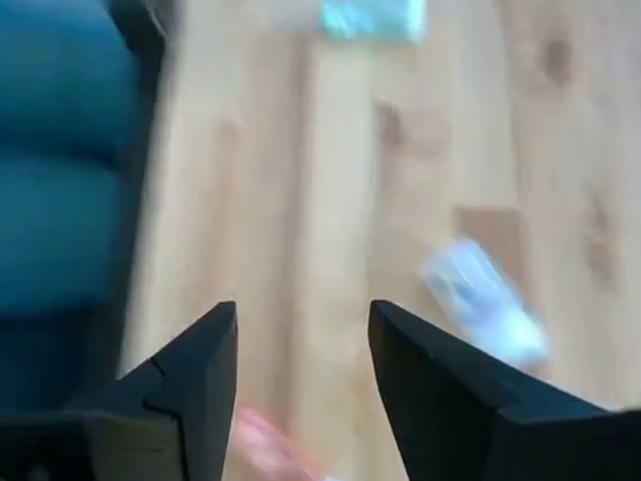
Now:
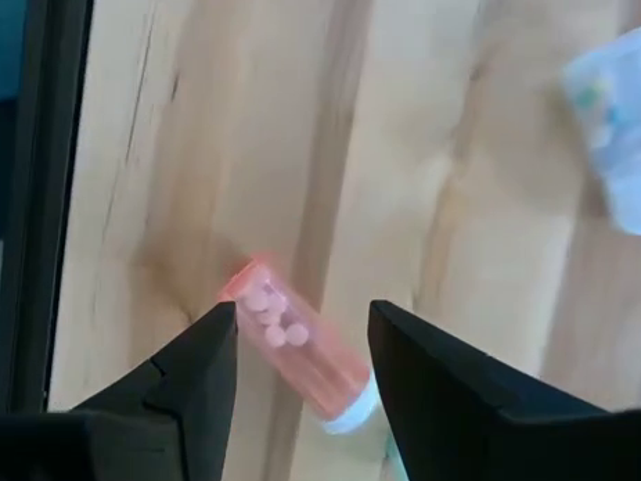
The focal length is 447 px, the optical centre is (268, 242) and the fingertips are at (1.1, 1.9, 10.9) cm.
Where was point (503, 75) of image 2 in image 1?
[386, 272]
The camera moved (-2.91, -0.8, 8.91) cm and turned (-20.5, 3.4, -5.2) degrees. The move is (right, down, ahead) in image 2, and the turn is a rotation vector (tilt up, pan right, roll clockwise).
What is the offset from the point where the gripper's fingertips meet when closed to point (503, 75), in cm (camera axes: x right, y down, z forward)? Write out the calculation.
Same point in image 1: (386, 272)
Lens distortion: small
Without the rotation = (386, 272) rotated by (20.5, -3.4, 5.2) degrees = (366, 119)
Shift in x = 366 − 503 = -137 px
Pixels from centre = 366 − 268 = 98 px
Depth = (focal length × move right − pixels from centre × move ahead) ÷ shift = (447 × (-2.91) − 98 × 8.91) ÷ (-137) = (-1300.77 − 873.18) ÷ (-137) = -2173.95 ÷ (-137) = 15.9 cm
Right of the camera = (x − centre x) × depth ÷ focal length = (503 − 268) × 15.9 ÷ 447 = 8.4 cm
Down from the camera = (y − centre y) × depth ÷ focal length = (75 − 242) × 15.9 ÷ 447 = -5.9 cm
From the fingertips = (right, down, depth) − fingertips = (8.4, -5.9, 15.9) − (1.1, 1.9, 10.9) = (7.3, -7.8, 5.0) cm
Between the fingers? no
